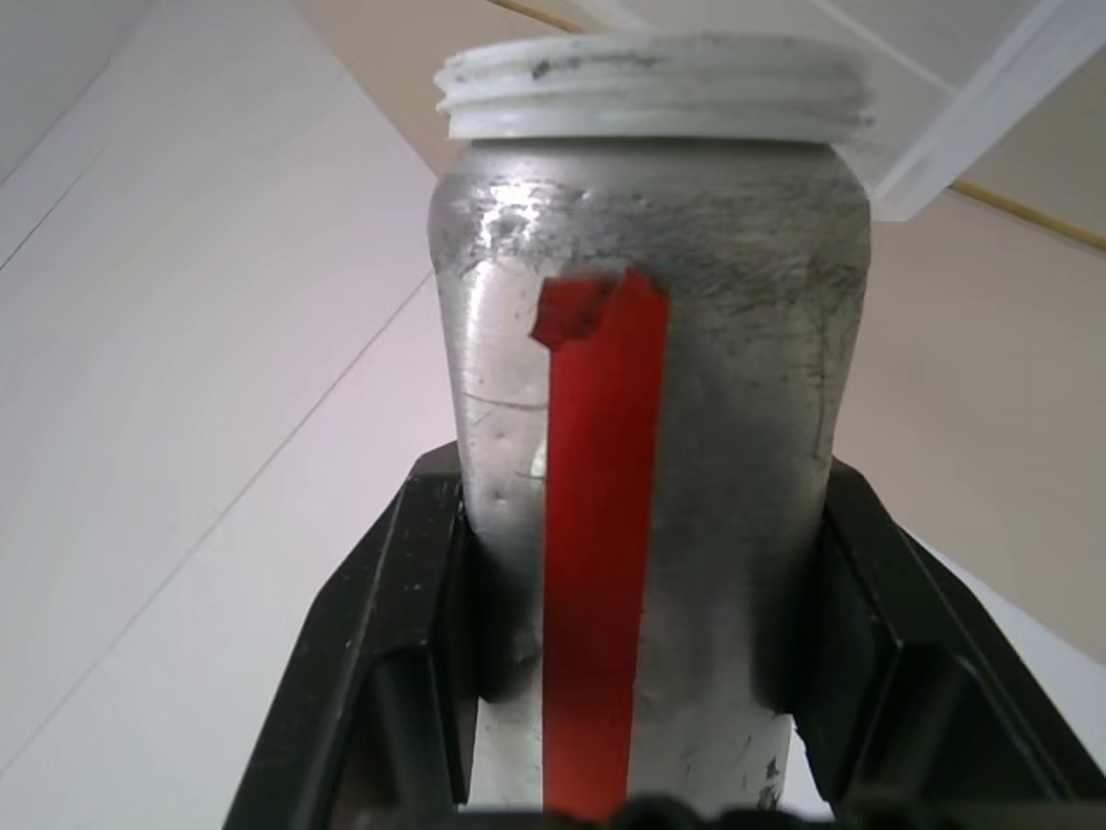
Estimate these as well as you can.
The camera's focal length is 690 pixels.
(1) How far does the lid near (628, 85) lie from the point of view of this shot?
Solution: 57mm
(2) How long is the lid near (628, 85)?
Solution: 40mm
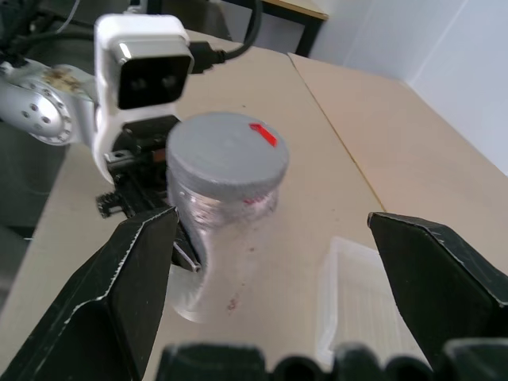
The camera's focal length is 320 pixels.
(3) How far does the grey lid near (223, 158) lie from the point of view of this shot?
Solution: 114mm
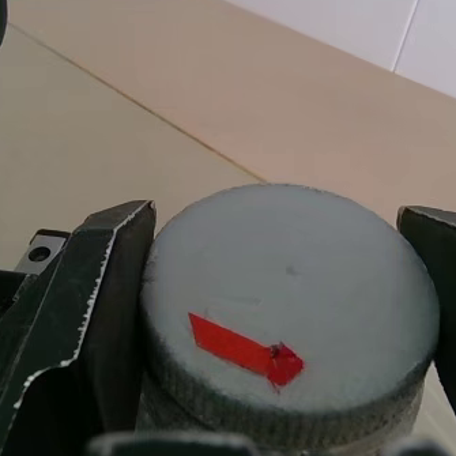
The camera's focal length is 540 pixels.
(4) How far does the grey lid near (289, 264) lie from the point of view of this shot?
Solution: 85mm
